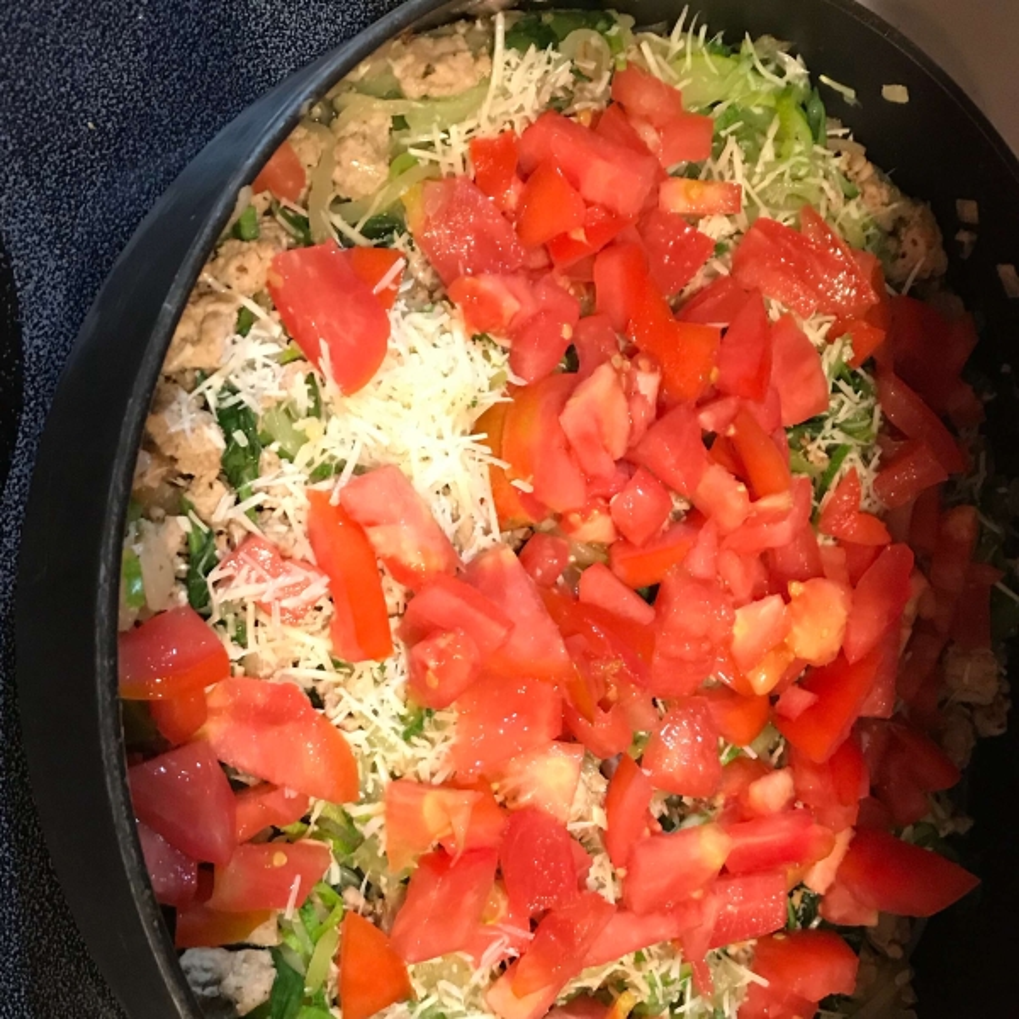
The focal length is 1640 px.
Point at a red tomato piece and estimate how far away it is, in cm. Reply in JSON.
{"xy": [349, 581], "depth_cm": 36.3}
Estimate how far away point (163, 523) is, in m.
0.349
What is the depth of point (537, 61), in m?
0.396
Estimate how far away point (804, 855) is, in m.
0.425
